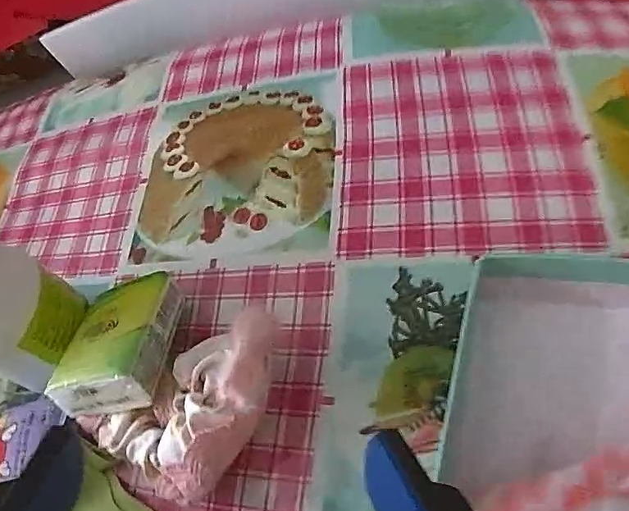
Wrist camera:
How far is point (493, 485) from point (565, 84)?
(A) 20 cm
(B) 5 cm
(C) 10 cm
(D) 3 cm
A

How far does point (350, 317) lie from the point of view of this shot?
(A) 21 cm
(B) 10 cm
A

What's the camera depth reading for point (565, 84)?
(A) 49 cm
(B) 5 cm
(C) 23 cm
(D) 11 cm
C

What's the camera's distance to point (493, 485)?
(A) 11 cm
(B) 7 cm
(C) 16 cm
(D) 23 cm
C

